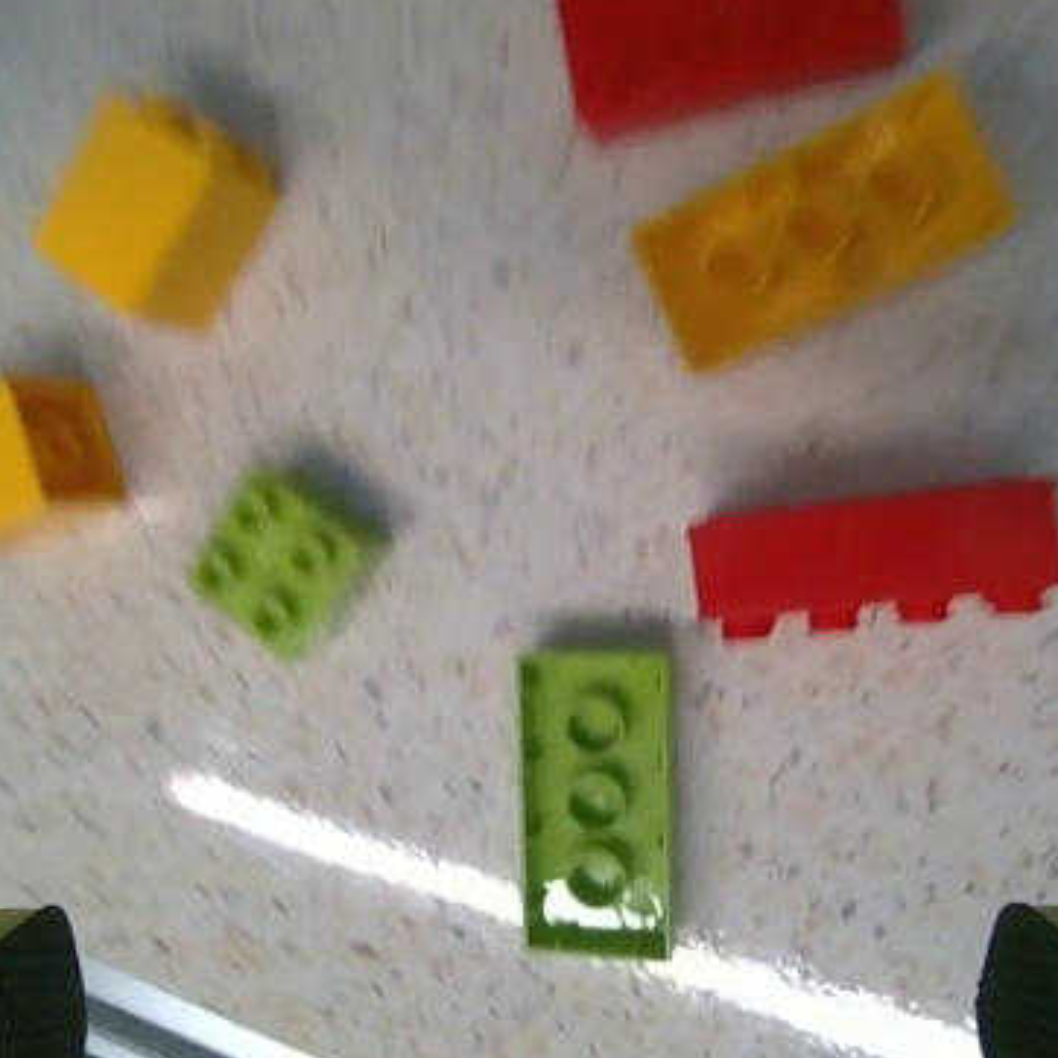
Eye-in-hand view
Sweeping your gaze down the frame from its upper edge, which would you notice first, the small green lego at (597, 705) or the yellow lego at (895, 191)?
the yellow lego
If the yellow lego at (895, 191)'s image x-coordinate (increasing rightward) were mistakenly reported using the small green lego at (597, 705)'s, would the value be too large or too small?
too small
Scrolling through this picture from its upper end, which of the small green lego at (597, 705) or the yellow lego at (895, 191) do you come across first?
the yellow lego
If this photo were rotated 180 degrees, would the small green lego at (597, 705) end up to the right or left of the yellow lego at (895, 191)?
right
